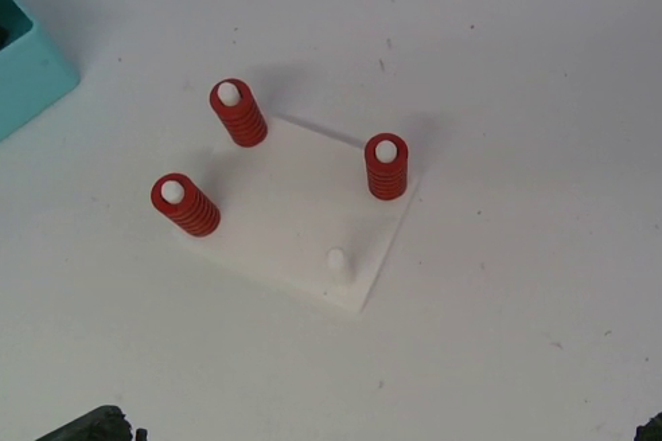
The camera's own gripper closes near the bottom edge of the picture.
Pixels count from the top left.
**Question:** Please check if the fingers are aligned to the large red spring at pixel (385,153) within 1.1 centimeters.
**Answer:** No

**Question:** Align with the teal bin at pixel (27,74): left or right?
**Answer:** left

**Question:** In the picture from the camera on the wrist, what's the up/down difference between the teal bin and the gripper's direction line in centimeters?
**Answer:** up by 2.1

**Question:** Tell me the along-axis distance from the gripper's tips to the teal bin. Give it in centimeters.
**Answer:** 35.5

